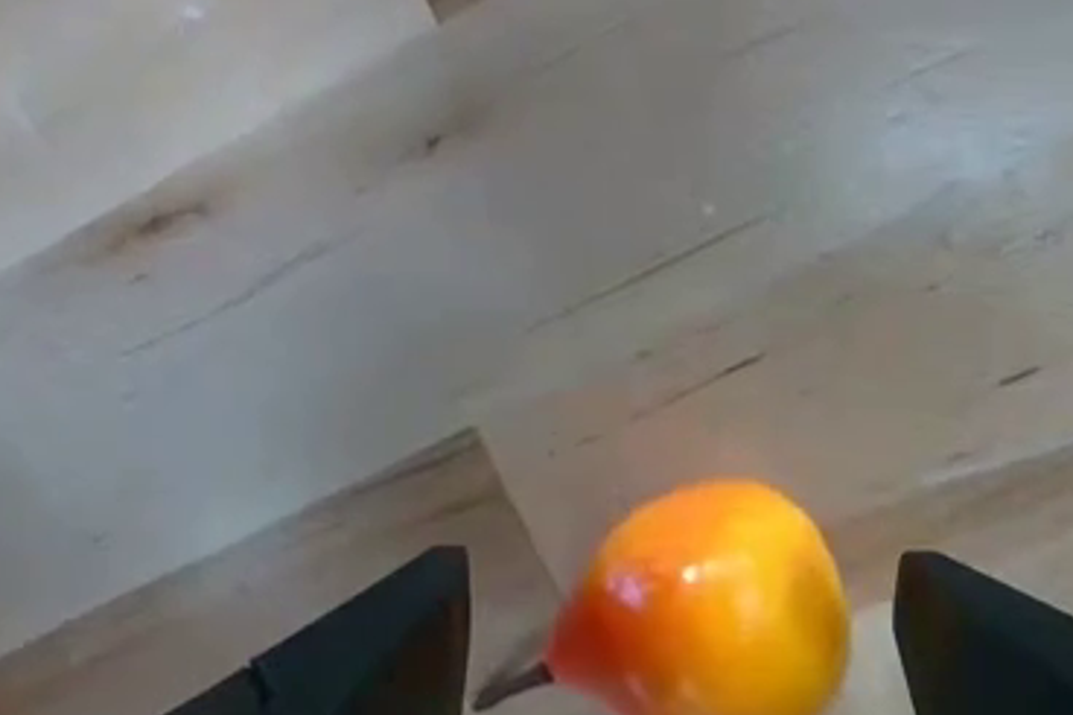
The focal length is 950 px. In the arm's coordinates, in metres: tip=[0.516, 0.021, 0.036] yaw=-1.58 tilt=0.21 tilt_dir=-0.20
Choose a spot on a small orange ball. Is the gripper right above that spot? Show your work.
Small orange ball: pixel (704, 625)
Going straight down, the gripper lands at: (676, 598)
Error right in the picture ≈ 0.002 m
Error up in the picture ≈ -0.001 m
Picture right, in the arm's axes = (cos(yaw), sin(yaw)) = (cos(-1.58), sin(-1.58)) = (-0.009, -1.000)
Picture up, in the arm's axes = (-sin(yaw), cos(yaw)) = (1.000, -0.009)
Move = error right × picture right + error up × picture up = 0.002 × (-0.009, -1.000) + (-0.001) × (1.000, -0.009) = (-0.001, -0.002) m
New position = tip + move = (0.516, 0.021) + (-0.001, -0.002) = (0.515, 0.019) m
Distance to move = √((-0.001)² + (-0.002)²) = 0.002 m
Lined up (within 0.02 m)? 0.002 < 0.02, so yes
